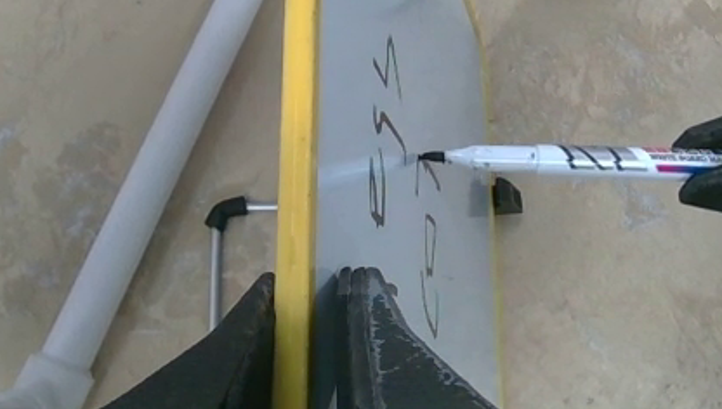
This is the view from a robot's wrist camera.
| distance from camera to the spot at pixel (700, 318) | 417 mm |
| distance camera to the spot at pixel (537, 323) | 410 mm |
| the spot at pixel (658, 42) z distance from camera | 462 mm |
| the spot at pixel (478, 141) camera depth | 368 mm |
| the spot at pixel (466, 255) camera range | 308 mm |
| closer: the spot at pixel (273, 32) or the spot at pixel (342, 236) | the spot at pixel (342, 236) |
